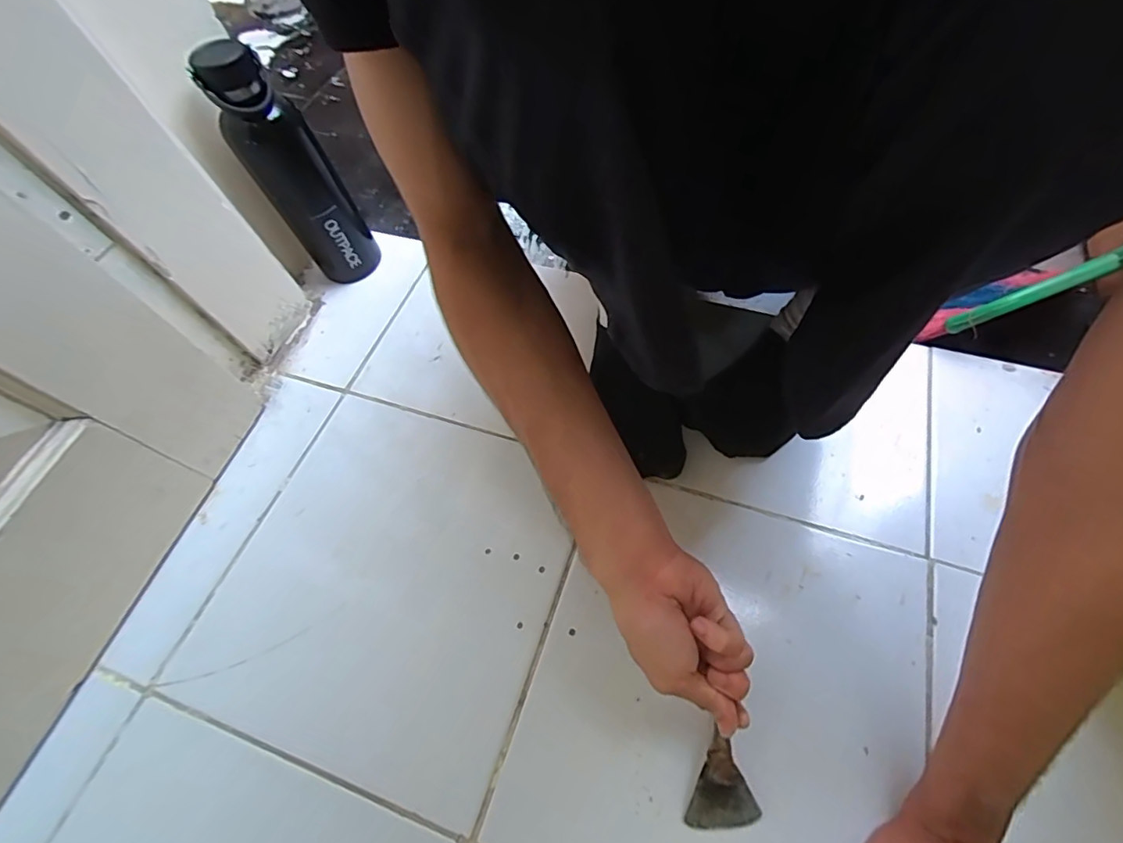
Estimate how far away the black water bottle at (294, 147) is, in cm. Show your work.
Edge pixels: (202, 44), (371, 273)
Physical size ≈ 31.1 cm
Apparent size = sqrt((371 - 202)^2 + (273 - 44)^2) = 285 px
Focal length ≈ 540 px
Distance = focal length * physical size / apparent size = 540 * 31.1 / 285 = 58.9 cm
